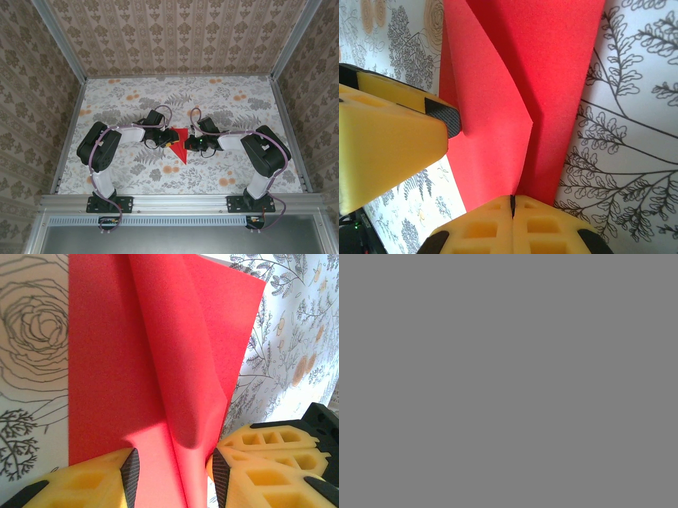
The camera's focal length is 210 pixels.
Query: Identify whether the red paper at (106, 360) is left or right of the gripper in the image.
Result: Relative to the gripper, the red paper at (106, 360) is on the left.
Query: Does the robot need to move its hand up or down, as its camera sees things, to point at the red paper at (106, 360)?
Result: Seen from the hand camera, aiming at the red paper at (106, 360) calls for a shift up.
